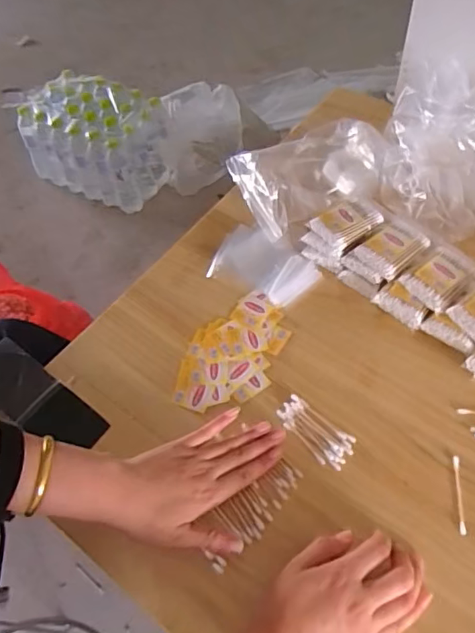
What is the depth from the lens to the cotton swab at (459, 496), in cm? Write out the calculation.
Edges: (455, 455), (463, 536)
Real size across the line of sight ≈ 7.8 cm
Size in pixels = √((463 − 455)² + (536 − 455)²) = 81 px
Focal length ≈ 530 px
Distance from the camera = focal length × real size / size in pixels = 530 × 7.8 / 81 = 51.0 cm
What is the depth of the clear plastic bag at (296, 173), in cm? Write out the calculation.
Edges: (246, 203), (381, 135)
Real size across the line of sight ≈ 21.4 cm
Size in pixels = √((381 − 246)² + (203 − 135)²) = 151 px
Distance from the camera = focal length × real size / size in pixels = 530 × 21.4 / 151 = 75.1 cm
